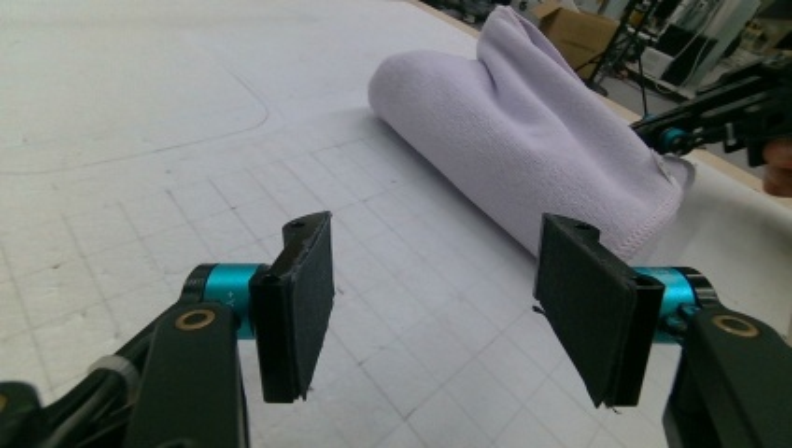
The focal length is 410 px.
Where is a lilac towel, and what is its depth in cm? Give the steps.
Position in the image: (499, 116)
Edges: (434, 52), (645, 240)
Apparent size = sqrt((645 - 434)**2 + (240 - 52)**2) = 283 px
Physical size ~ 16.4 cm
Distance from the camera = focal length * physical size / apparent size = 410 * 16.4 / 283 = 23.8 cm
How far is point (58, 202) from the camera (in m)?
0.167
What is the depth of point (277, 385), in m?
0.073
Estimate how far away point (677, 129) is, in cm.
27.2
